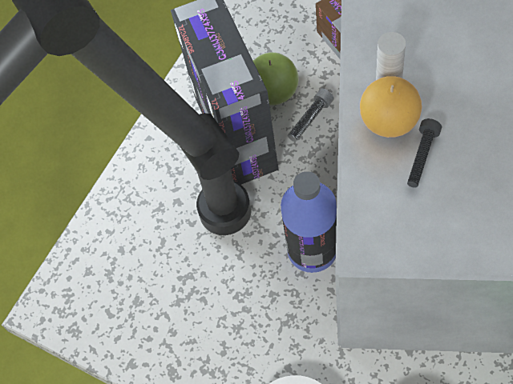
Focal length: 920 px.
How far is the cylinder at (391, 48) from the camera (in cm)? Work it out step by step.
Real size: about 4.7 cm
Opposite edges: (390, 75), (392, 32)
Size in the image = sqrt((392 - 390)^2 + (75 - 32)^2) = 43 px
Distance = focal length * real size / size in the image = 920 * 4.7 / 43 = 100.6 cm
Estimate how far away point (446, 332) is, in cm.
105.9
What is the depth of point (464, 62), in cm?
102.7
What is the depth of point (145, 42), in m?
2.53
